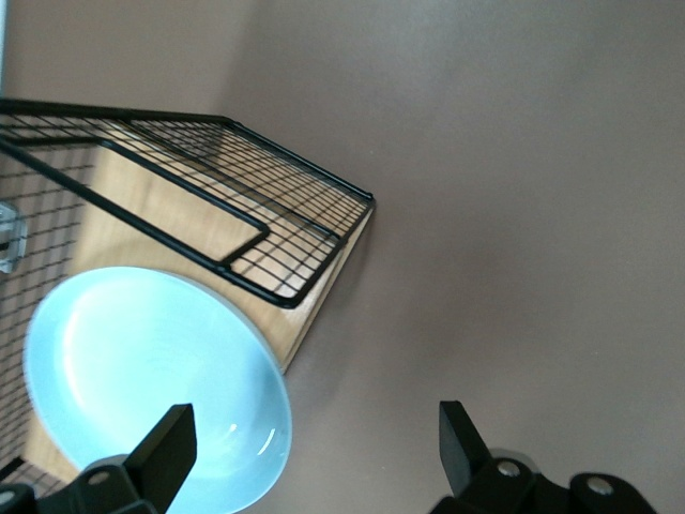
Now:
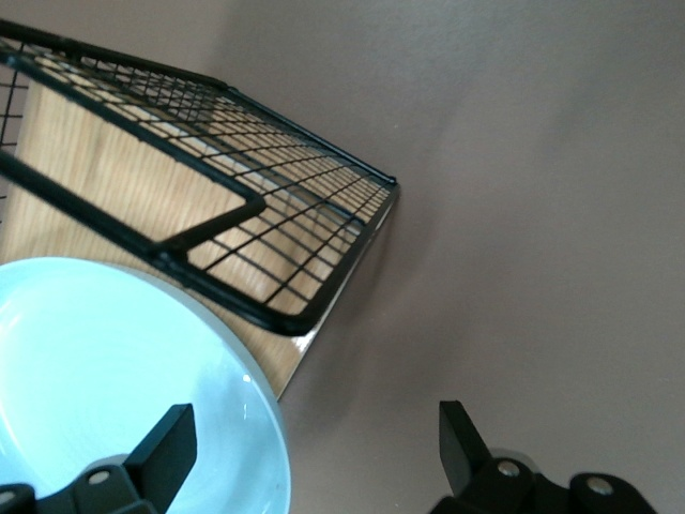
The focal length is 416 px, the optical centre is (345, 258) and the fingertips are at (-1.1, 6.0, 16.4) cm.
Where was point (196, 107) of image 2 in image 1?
[208, 143]
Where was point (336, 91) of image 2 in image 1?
[323, 124]
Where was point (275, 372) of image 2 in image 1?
[278, 346]
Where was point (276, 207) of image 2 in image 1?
[277, 231]
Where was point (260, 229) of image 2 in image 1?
[268, 248]
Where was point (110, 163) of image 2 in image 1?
[157, 198]
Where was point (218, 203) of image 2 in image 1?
[235, 227]
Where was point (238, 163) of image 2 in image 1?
[249, 199]
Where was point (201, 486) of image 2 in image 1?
[226, 438]
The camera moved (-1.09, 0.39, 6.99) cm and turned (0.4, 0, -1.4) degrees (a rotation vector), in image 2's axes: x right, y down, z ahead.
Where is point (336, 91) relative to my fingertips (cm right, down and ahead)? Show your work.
Same point in image 1: (323, 124)
Lens distortion: small
Corrected for the turn = (323, 124) rotated by (-0.4, 0, 1.4) degrees = (326, 127)
Parallax in y = 127 - 91 = 36 px
Pixels from centre = 127 - 258 = -131 px
Depth = (focal length × move down - pixels from centre × move ahead) / parallax = (416 × 0.39 - (-131) × 6.99) / 36 = (162.24 - (-915.69)) / 36 = 1077.93 / 36 = 29.9 cm
Right of the camera = (x - centre x) × depth / focal length = (336 - 345) × 29.9 / 416 = -0.6 cm
Down from the camera = (y - centre y) × depth / focal length = (91 - 258) × 29.9 / 416 = -12.0 cm
Offset = (right, down, depth) - fingertips = (-0.6, -12.0, 29.9) - (-1.1, 6.0, 16.4) = (0.5, -18.0, 13.5) cm
Between the fingers? no
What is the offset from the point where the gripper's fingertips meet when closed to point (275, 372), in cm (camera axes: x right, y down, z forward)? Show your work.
Same point in image 1: (278, 346)
Lens distortion: small
Corrected for the turn = (278, 346) rotated by (-0.4, 0, 1.4) degrees = (276, 347)
Parallax in y = 347 - 372 = -25 px
Pixels from centre = 347 - 258 = 89 px
Depth = (focal length × move down - pixels from centre × move ahead) / parallax = (416 × 0.39 - 89 × 6.99) / (-25) = (162.24 - 622.11) / (-25) = -459.87 / (-25) = 18.4 cm
Right of the camera = (x - centre x) × depth / focal length = (275 - 345) × 18.4 / 416 = -3.1 cm
Down from the camera = (y - centre y) × depth / focal length = (372 - 258) × 18.4 / 416 = 5.0 cm
Offset = (right, down, depth) - fingertips = (-3.1, 5.0, 18.4) - (-1.1, 6.0, 16.4) = (-2.0, -1.0, 2.0) cm
Between the fingers? no
